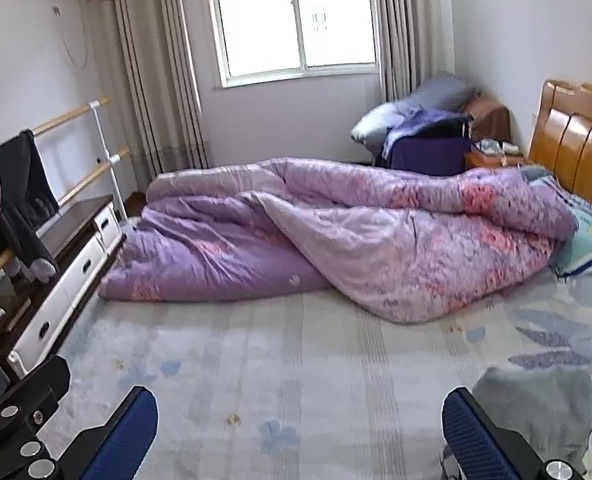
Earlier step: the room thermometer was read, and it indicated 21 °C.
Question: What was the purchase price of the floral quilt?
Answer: The photo cannot show its price.

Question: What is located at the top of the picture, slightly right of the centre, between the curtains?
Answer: It is a window with a light-coloured frame.

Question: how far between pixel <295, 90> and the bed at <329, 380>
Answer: Close to 2.782 m.

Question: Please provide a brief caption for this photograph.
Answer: A bedroom viewed from above a robot's gripper

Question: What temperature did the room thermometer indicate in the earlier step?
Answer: 21 °C

